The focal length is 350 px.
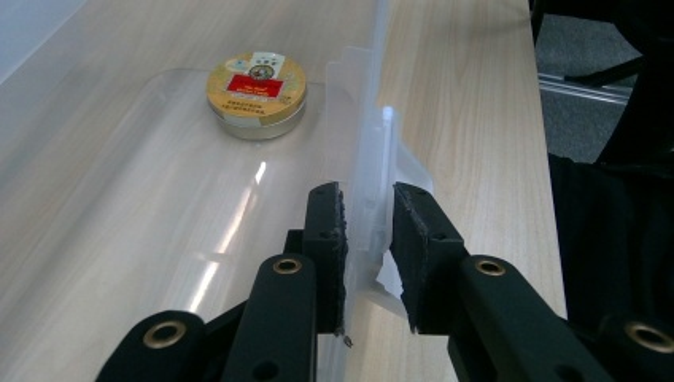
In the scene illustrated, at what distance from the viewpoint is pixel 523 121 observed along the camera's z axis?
0.876ft

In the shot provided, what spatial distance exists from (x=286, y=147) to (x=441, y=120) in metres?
0.120

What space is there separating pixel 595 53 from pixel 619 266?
4.981 feet

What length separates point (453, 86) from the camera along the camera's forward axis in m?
0.286

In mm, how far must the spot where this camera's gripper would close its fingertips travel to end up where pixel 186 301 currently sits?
128

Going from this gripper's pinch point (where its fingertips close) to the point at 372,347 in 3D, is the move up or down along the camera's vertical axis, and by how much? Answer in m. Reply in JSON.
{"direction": "down", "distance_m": 0.073}

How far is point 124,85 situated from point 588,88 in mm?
1502

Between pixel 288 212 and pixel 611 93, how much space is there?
1.499 meters

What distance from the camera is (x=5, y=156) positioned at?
23.5 centimetres

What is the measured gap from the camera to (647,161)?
398mm

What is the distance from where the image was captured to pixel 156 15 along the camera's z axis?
12.97 inches

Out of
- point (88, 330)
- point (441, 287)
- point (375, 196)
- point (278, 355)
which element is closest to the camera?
point (278, 355)

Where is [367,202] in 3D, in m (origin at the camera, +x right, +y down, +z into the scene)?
(0.009, 0.003, 0.097)

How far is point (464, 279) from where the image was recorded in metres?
0.070

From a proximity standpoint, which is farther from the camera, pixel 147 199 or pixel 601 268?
pixel 601 268

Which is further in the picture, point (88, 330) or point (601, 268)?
point (601, 268)

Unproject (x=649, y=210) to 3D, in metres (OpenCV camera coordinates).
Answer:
(0.269, 0.017, 0.295)

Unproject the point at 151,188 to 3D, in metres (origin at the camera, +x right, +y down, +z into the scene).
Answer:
(-0.121, -0.002, 0.224)

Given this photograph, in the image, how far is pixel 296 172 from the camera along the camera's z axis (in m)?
0.234

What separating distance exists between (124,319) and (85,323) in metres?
0.020

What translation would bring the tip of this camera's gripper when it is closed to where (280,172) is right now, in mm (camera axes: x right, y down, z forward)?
(-48, -20, 120)

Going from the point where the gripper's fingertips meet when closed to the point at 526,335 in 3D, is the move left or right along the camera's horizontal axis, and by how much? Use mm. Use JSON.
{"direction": "right", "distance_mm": 20}

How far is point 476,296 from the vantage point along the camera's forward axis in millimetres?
64

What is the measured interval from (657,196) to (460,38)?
224 millimetres

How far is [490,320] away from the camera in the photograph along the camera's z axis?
58mm

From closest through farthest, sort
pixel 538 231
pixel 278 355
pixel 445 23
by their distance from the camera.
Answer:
pixel 278 355
pixel 538 231
pixel 445 23
